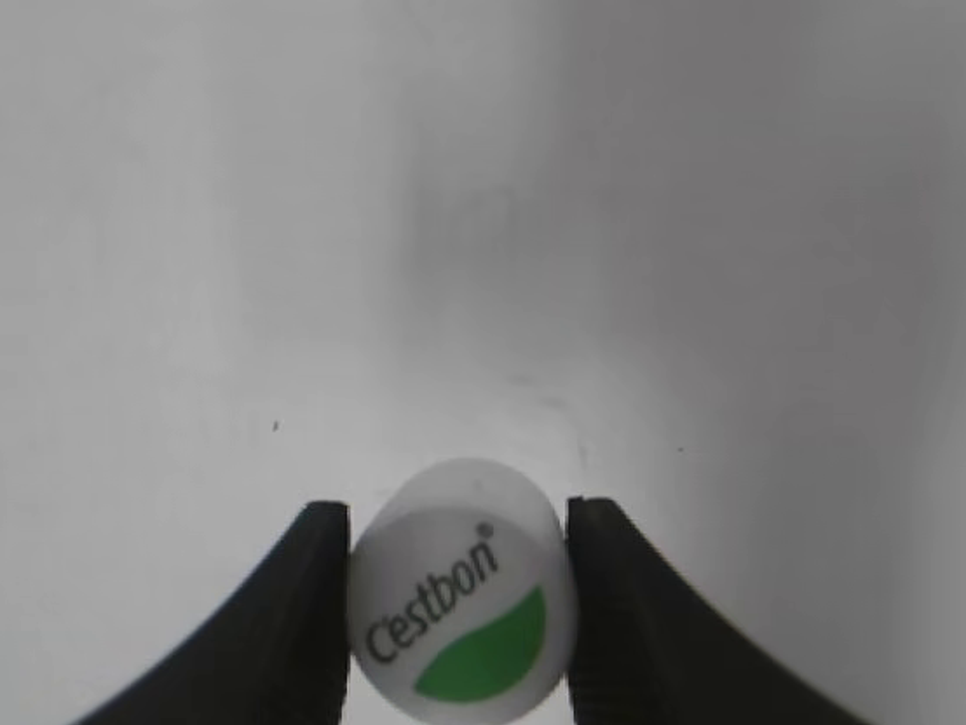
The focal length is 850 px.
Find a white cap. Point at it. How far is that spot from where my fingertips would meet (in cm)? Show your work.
Where the fingertips would meet: at (461, 565), depth ~ 12.1 cm
White cap: at (462, 600), depth ~ 10.6 cm
Ahead = object depth - fingertip depth = 10.6 - 12.1 = -1.5 cm
Right of the fingertips ~ 0.0 cm
Down from the fingertips ~ 0.1 cm
Straight-line distance = sqrt(ahead**2 + right**2 + down**2) = sqrt((-1.5)**2 + 0.0**2 + 0.1**2) = 1.5 cm
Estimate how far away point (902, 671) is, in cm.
18.0
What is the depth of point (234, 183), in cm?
17.3
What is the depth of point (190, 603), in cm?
19.7
